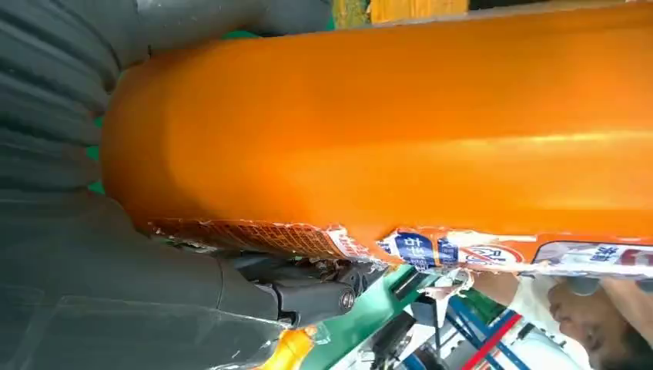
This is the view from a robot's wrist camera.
Depth to the spot at pixel (382, 342), please.
A. 79 cm
B. 42 cm
-> A.
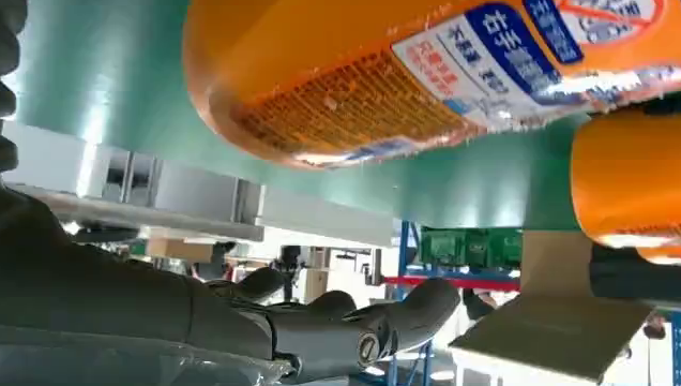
Depth to the spot at pixel (607, 257), please.
A. 40 cm
B. 58 cm
C. 27 cm
-> B.
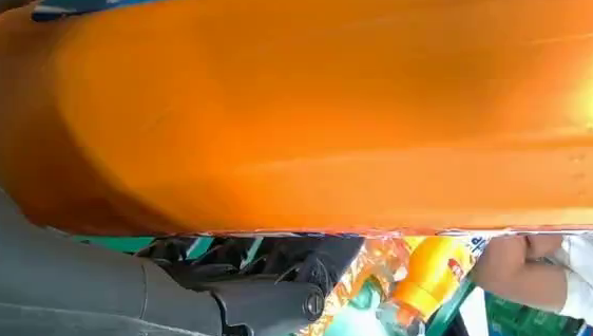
Depth to the spot at pixel (590, 275), please.
A. 75 cm
B. 30 cm
C. 47 cm
D. 19 cm
-> A.
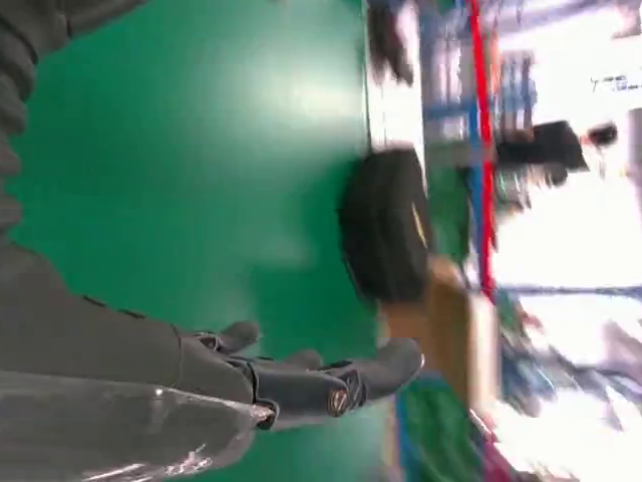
Depth to the spot at pixel (162, 270), please.
A. 62 cm
B. 106 cm
C. 36 cm
-> C.
